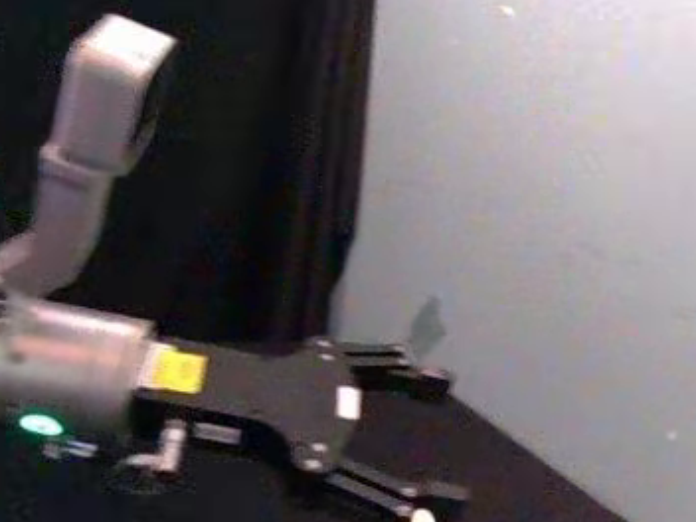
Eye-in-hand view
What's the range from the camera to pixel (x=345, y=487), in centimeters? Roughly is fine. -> Approx. 32 centimeters.
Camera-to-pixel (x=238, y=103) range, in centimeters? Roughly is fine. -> Approx. 96 centimeters.
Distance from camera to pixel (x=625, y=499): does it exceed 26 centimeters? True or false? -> True.
